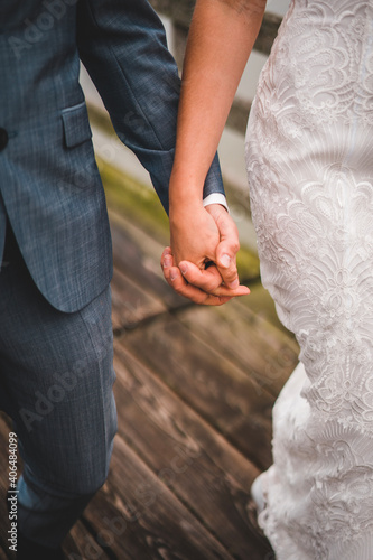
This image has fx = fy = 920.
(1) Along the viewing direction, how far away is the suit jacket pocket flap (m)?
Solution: 1.22
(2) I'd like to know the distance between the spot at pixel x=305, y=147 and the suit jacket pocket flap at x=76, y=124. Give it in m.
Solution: 0.31
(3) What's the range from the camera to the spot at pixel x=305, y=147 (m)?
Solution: 1.24
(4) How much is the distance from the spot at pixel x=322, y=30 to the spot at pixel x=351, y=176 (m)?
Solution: 0.20
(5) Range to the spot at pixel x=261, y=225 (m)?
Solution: 1.33
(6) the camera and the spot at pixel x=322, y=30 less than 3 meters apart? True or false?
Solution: True
